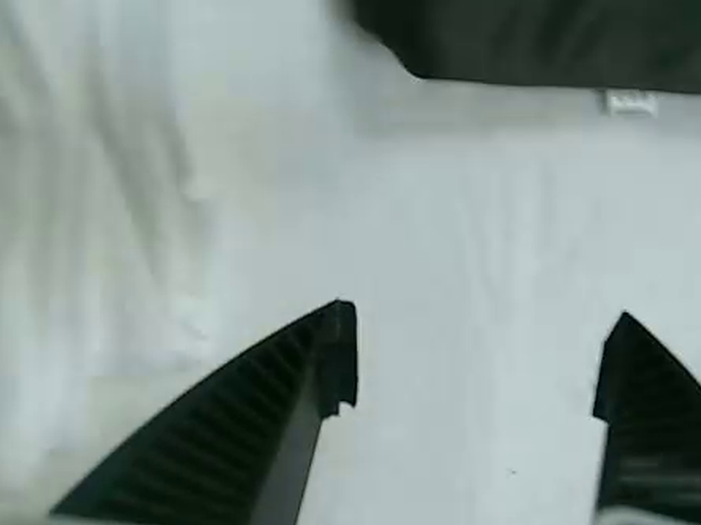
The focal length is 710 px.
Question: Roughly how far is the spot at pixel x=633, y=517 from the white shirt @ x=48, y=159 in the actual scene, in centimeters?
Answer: That's roughly 17.9cm.

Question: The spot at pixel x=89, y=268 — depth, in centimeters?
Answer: Around 20.8cm.

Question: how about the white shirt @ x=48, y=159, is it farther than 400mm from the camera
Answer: no

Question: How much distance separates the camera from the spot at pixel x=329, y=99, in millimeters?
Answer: The camera is 201mm from the spot at pixel x=329, y=99.

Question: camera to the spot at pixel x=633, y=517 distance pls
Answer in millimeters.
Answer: 79mm.

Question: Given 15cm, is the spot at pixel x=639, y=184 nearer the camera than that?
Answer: no

